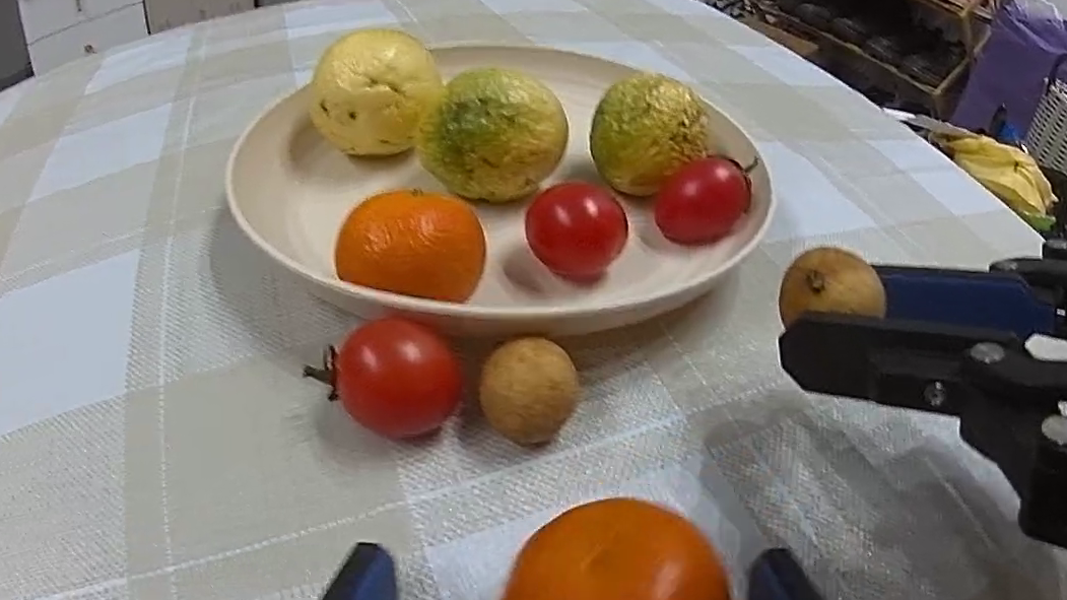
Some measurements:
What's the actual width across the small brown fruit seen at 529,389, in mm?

25 millimetres

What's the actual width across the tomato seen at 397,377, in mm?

31 millimetres

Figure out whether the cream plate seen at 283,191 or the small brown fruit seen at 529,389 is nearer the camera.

the small brown fruit

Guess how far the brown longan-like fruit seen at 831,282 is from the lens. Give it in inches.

5.3 inches

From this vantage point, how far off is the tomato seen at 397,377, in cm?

13.6 centimetres

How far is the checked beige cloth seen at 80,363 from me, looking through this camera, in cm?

15.3 centimetres

